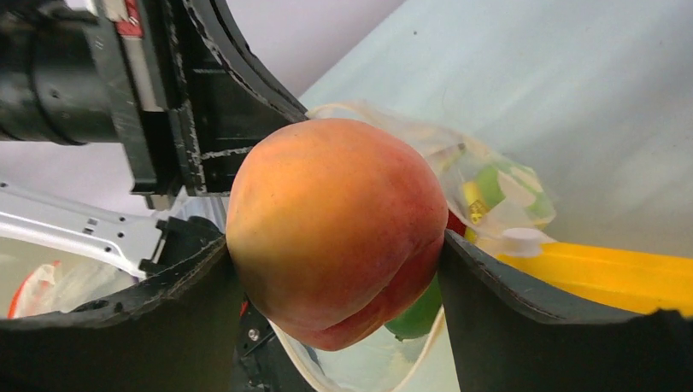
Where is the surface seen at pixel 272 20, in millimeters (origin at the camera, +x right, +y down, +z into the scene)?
(-123, -291, 604)

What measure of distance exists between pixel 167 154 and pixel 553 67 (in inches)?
17.13

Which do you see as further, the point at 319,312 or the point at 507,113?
the point at 507,113

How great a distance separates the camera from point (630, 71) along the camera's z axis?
0.377 m

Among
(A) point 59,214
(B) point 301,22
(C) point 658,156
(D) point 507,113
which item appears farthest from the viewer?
(B) point 301,22

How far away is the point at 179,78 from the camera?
150mm

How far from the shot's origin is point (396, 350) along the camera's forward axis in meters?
0.369

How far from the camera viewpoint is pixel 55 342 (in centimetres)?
4.8

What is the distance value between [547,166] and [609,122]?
7.1 centimetres

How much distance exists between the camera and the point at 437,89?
504 mm

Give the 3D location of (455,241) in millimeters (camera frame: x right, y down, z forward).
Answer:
(37, 15, 126)

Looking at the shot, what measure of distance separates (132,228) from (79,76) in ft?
0.945

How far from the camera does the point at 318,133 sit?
11.0cm

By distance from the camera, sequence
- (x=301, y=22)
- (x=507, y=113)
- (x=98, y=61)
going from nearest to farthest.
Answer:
(x=98, y=61)
(x=507, y=113)
(x=301, y=22)

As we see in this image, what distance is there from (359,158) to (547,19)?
48.6 cm

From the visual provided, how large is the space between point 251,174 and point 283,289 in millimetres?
35

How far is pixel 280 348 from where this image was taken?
0.435m

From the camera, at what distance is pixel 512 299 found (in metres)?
0.081

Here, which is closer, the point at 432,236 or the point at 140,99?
the point at 432,236

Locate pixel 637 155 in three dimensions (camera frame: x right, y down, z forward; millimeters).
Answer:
(268, -37, 337)

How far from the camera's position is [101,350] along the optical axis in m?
0.056

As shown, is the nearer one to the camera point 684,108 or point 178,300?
point 178,300

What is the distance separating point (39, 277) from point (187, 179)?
0.875 m
